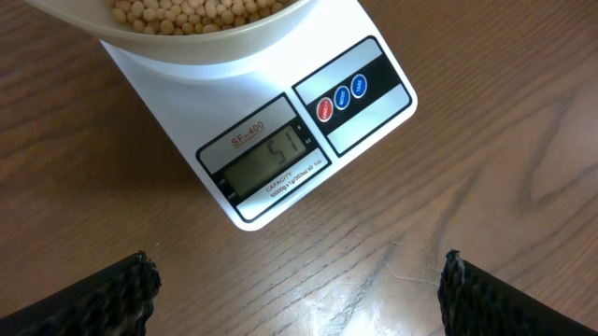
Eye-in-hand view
**Question:** Straight-line distance, gripper fingertips to the display? Answer in a sentence.
**Answer:** The distance separating the display from the fingertips is 10.7 cm.

**Question:** Robot, how far are your fingertips from the white scale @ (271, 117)? Answer in a sentence.
**Answer:** The white scale is located 11.9 cm from the end effector's fingertips.

**Question:** Please estimate how far the bowl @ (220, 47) lies ahead of the gripper tips along its pointing axis. Answer in a sentence.
**Answer:** Ignoring sideways offset, the bowl is ahead of the fingertips along the gripper's axis by 5.7 cm.

